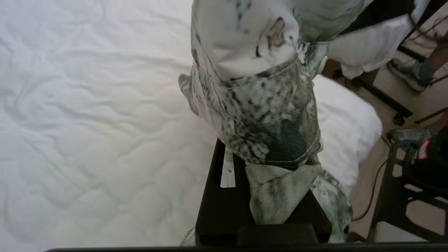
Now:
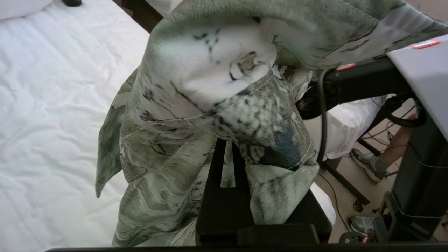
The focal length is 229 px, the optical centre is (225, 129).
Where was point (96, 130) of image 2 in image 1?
[104, 72]
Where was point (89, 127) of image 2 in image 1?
[96, 71]
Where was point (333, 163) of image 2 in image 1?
[369, 77]
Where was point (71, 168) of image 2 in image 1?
[89, 115]
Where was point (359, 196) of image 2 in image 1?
[400, 109]
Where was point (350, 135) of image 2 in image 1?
[394, 37]
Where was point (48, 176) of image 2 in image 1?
[70, 126]
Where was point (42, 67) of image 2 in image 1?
[28, 12]
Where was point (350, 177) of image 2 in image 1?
[389, 90]
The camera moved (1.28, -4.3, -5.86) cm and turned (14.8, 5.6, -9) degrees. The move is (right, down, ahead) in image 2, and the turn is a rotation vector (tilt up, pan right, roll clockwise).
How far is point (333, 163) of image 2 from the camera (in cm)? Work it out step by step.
Match in image 1: (369, 77)
Lens distortion: small
With the camera's turn undone = (369, 77) rotated by (-14.8, -5.6, 9) degrees = (339, 158)
Shift in x = 339 − 333 = 6 px, too small to triangulate
Depth ≈ 158.9 cm
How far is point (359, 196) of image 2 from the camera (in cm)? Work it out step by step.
Match in image 1: (400, 109)
Lens distortion: small
With the camera's turn undone = (400, 109) rotated by (-14.8, -5.6, 9) degrees = (367, 193)
Shift in x = 367 − 359 = 8 px, too small to triangulate
Depth ≈ 150.9 cm
